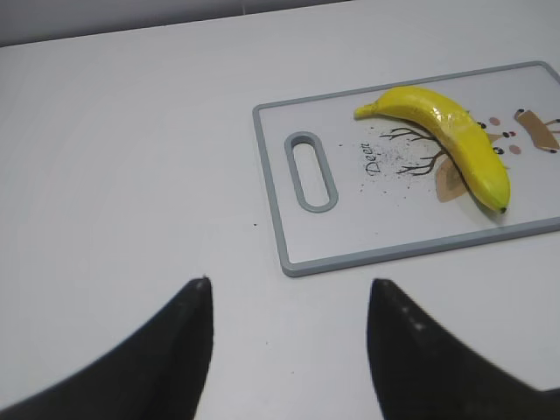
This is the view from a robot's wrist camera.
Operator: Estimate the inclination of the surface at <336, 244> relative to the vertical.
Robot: 89°
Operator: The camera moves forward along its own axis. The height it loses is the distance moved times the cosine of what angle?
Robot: 36°
